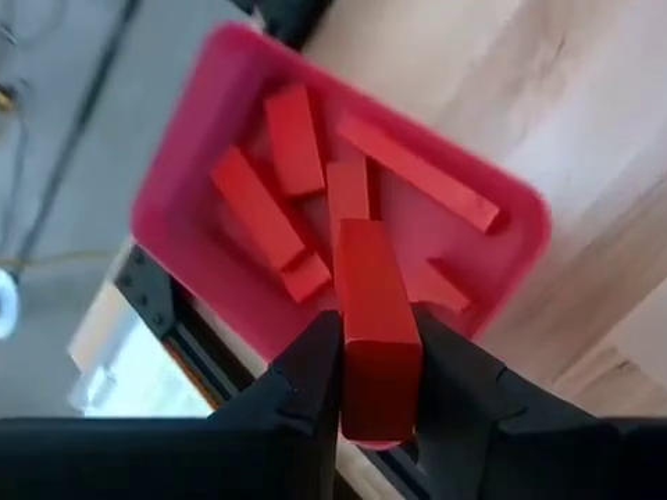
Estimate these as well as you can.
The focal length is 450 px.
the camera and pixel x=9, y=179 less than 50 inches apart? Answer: no
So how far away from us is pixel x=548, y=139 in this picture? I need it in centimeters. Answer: 21.3 centimeters from the camera.
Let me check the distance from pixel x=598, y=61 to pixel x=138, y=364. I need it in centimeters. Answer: Straight line: 31.6 centimeters.
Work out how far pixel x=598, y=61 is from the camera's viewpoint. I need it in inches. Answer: Its depth is about 8.0 inches.
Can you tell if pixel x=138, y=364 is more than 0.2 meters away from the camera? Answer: yes
